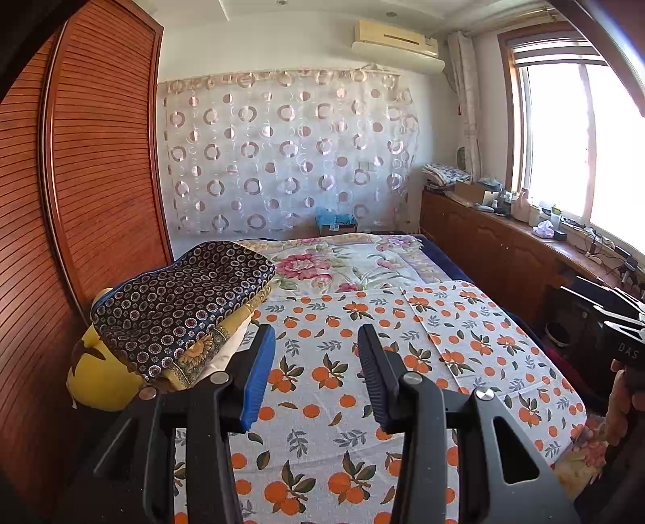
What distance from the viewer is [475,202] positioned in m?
1.48

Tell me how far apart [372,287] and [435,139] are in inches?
68.65

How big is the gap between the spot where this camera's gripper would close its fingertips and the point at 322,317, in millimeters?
296

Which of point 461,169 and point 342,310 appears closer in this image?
point 342,310

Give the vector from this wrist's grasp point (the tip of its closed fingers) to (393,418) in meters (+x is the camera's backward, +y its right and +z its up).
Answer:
(0.068, 0.023, -0.010)

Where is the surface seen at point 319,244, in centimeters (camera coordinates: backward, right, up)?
(-140.2, 1.6, 14.4)

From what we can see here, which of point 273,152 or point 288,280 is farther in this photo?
point 273,152

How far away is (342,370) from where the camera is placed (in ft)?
1.05

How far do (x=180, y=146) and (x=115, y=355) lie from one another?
6.355 ft

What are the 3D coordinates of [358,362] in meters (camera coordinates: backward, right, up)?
(-0.330, 0.059, -0.129)

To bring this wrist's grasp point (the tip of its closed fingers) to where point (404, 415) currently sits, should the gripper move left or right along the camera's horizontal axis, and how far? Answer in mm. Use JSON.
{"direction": "right", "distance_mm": 27}

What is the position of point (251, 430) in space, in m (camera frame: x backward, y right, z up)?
(-0.232, -0.073, -0.181)

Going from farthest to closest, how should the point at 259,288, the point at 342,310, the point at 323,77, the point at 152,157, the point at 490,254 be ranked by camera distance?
the point at 323,77
the point at 490,254
the point at 152,157
the point at 342,310
the point at 259,288

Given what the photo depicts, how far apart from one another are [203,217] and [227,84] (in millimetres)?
1140

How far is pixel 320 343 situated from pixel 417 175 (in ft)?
6.77

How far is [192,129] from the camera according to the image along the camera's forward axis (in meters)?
1.56

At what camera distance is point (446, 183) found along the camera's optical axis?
1.70 metres

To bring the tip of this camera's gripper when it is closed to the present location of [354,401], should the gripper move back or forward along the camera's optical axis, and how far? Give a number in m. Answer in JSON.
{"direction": "forward", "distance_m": 0.141}

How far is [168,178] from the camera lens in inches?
66.97

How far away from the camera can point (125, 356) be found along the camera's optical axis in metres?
0.21

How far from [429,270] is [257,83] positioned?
1.80 meters

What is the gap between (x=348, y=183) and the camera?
6.483ft

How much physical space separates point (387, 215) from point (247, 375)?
2.18m

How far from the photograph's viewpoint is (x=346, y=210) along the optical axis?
81.16 inches

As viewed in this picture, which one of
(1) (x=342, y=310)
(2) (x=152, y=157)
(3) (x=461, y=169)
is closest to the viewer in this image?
(1) (x=342, y=310)

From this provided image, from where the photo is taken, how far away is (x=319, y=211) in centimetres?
205.3
